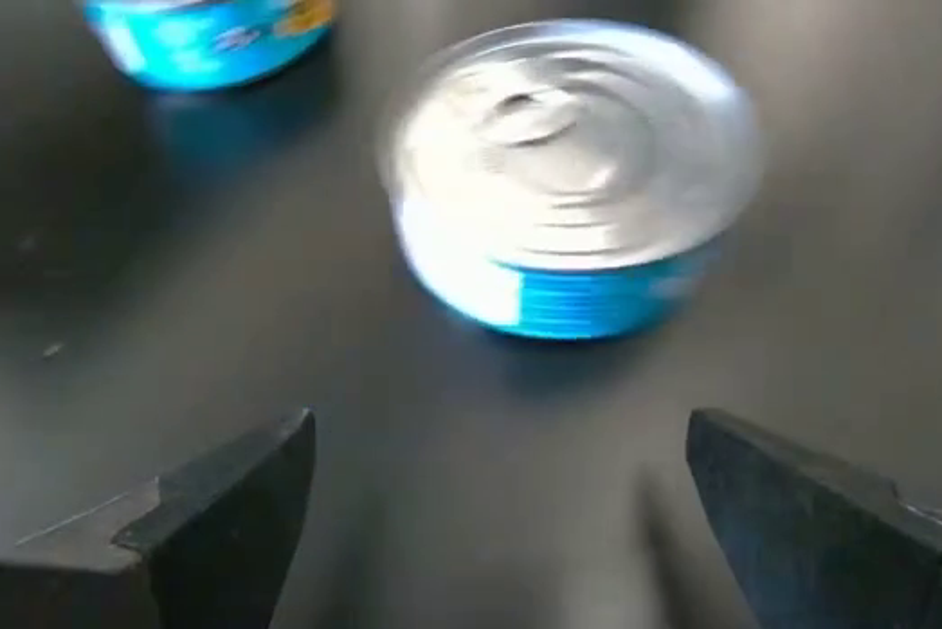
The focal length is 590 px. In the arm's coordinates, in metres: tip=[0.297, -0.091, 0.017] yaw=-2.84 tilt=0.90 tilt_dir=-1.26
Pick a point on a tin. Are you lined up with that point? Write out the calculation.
Tin: at (573, 181)
Spot straight below the gripper: (498, 472)
Offset right in the image ≈ 0.017 m
Offset up in the image ≈ 0.053 m
Image right, in the arm's axes = (cos(yaw), sin(yaw)) = (cos(-2.84), sin(-2.84)) = (-0.955, -0.297)
Image up, in the arm's axes = (-sin(yaw), cos(yaw)) = (0.297, -0.955)
Move = offset right × image right + offset up × image up = 0.017 × (-0.955, -0.297) + 0.053 × (0.297, -0.955) = (0.000, -0.056) m
Target = tip + move = (0.297, -0.091) + (0.000, -0.056) = (0.297, -0.147) m
Distance to move = √(0.000² + (-0.056)²) = 0.056 m
Lined up (within 0.02 m)? 0.056 ≥ 0.02, so no
